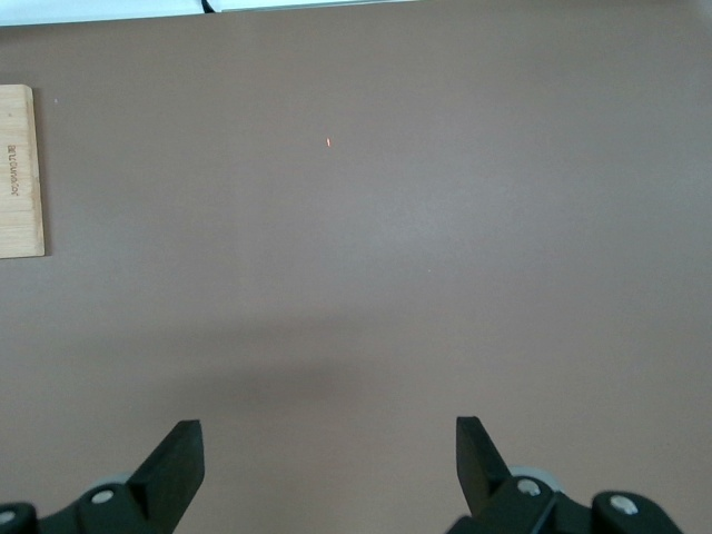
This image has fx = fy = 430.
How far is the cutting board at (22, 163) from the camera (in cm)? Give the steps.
Physical size: about 23.7 cm
Edge pixels: (22, 86), (22, 256)
Size in the image = 256 - 86 = 170 px
Depth = focal length * physical size / size in the image = 430 * 23.7 / 170 = 59.9 cm
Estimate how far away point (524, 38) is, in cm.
60.7
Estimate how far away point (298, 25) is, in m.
0.608
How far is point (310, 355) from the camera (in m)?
0.614
